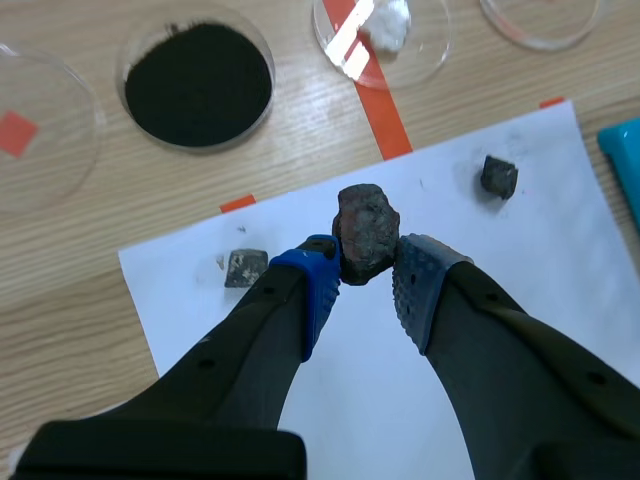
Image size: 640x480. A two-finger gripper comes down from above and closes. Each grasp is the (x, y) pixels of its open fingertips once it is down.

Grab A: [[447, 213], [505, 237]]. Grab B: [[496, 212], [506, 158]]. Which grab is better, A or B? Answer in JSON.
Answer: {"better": "B", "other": "misses"}

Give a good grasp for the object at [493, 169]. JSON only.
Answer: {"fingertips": [[472, 144], [509, 216]]}

